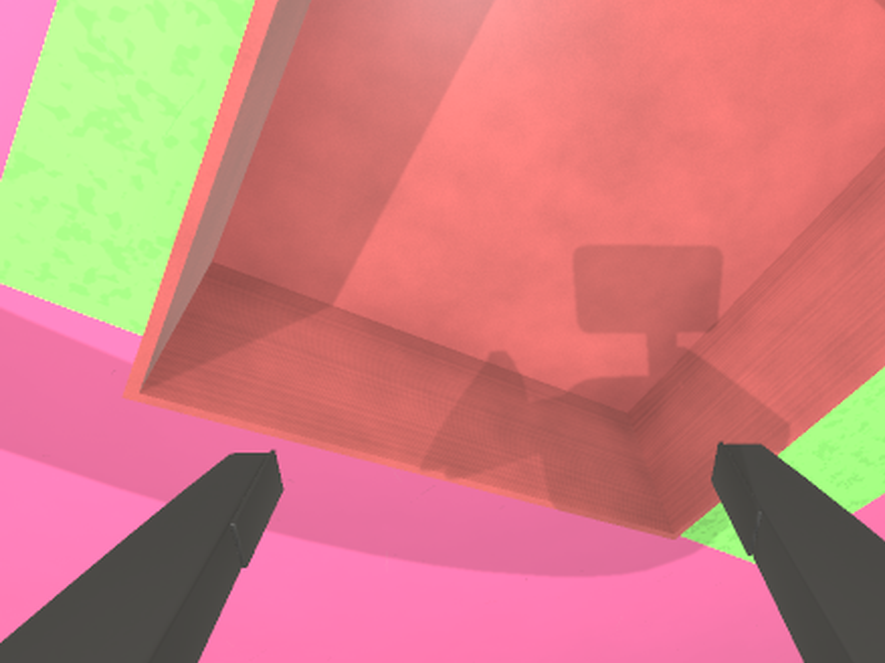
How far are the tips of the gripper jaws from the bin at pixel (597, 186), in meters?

0.173 meters.

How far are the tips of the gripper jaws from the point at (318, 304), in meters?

0.187 meters.

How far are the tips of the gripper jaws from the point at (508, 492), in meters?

0.148 meters.

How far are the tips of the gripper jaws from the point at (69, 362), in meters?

0.276 meters.

